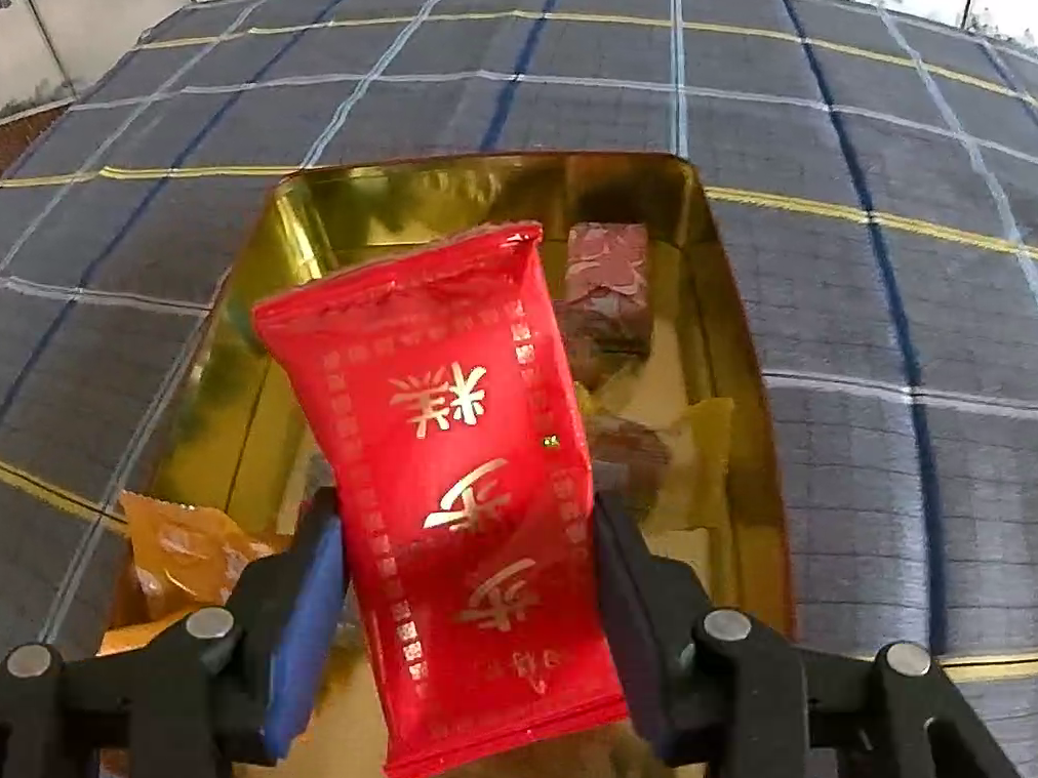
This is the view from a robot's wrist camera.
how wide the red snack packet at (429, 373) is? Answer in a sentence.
The width across the red snack packet at (429, 373) works out to 4.4 cm.
